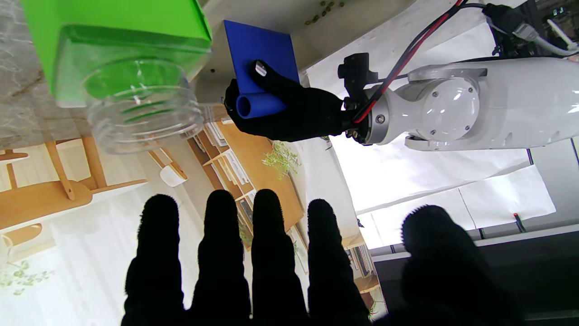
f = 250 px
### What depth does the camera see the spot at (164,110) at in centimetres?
9.9 cm

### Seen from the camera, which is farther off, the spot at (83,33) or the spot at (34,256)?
the spot at (34,256)

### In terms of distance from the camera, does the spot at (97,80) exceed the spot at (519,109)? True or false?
false

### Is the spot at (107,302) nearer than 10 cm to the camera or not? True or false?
false

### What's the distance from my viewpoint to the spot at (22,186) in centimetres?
37.3 cm

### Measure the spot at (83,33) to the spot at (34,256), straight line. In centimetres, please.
42.7 cm

